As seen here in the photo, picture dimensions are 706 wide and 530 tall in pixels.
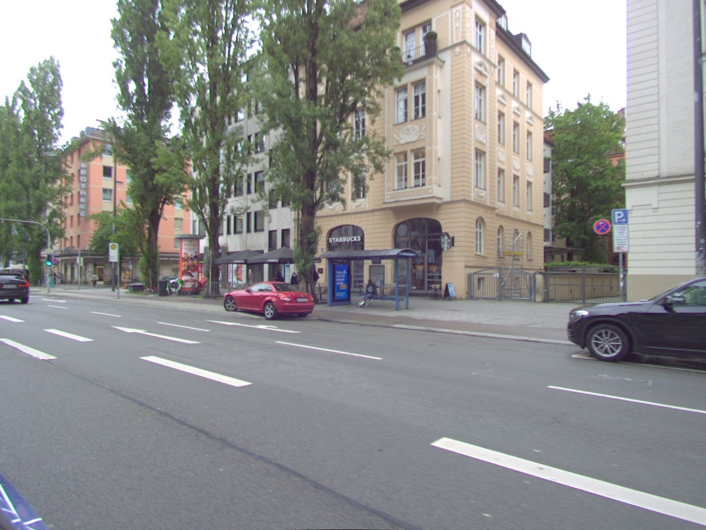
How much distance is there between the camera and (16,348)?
8.61 m

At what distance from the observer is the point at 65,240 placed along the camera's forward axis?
5307cm

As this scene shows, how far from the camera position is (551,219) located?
177ft

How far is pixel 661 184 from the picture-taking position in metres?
18.9

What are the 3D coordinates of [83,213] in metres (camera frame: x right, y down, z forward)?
(-34.41, -6.42, 55.72)

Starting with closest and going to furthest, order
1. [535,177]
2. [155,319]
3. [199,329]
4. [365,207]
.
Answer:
[199,329], [155,319], [365,207], [535,177]

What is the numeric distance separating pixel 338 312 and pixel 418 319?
4.01 m

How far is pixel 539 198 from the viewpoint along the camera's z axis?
37.0 m

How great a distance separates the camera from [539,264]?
121 feet

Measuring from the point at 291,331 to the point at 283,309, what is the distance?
2.92 m

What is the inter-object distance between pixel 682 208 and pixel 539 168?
1952 cm

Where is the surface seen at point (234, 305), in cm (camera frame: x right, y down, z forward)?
(-462, 155, 1705)

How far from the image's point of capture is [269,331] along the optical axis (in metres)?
12.1

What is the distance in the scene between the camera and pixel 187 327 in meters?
12.8

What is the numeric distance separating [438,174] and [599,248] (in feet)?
154

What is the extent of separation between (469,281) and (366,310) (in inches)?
316

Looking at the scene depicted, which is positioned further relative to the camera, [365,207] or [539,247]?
[539,247]

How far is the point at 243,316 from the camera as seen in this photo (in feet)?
53.5

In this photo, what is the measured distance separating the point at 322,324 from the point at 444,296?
12418mm

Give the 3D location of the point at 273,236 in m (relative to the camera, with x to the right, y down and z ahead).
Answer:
(-6.71, -2.39, 37.02)

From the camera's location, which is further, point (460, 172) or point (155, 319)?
point (460, 172)

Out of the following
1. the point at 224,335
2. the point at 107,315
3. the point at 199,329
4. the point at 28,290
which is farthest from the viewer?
the point at 28,290

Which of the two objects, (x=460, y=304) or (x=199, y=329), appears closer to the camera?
(x=199, y=329)
